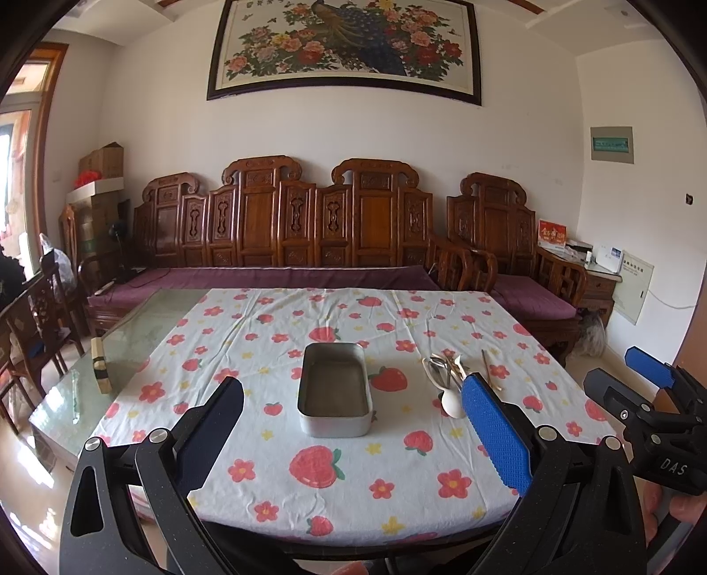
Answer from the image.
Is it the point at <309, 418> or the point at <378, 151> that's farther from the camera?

point at <378, 151>

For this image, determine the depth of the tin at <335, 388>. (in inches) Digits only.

20

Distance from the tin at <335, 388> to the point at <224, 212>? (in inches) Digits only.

57

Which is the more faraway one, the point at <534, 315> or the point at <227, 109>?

point at <227, 109>

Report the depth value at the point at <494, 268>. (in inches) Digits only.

41

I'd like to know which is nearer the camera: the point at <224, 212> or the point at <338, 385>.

point at <338, 385>

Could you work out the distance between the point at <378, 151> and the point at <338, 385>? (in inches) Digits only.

56

